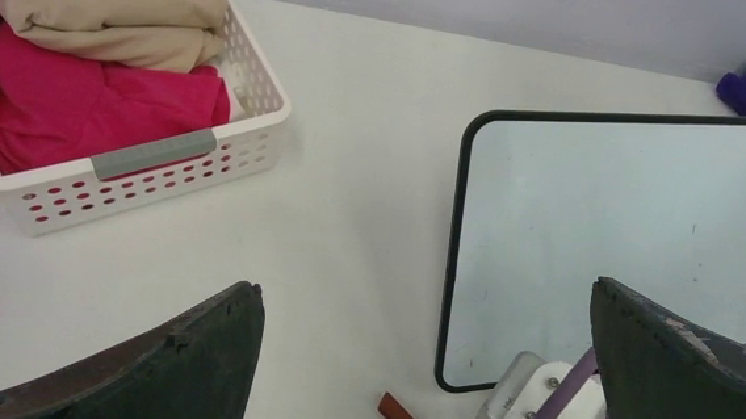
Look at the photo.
Should the jaws be shifted right to match up with the marker at (389, 407)? Answer: no
From the TCP, which is closer: the whiteboard at (653, 201) or the white basket at (61, 195)? Answer: whiteboard
Quick check: fingertips to the marker at (389, 407), along the approach axis, how far? Give it in inches. Number only. Answer: 3.0
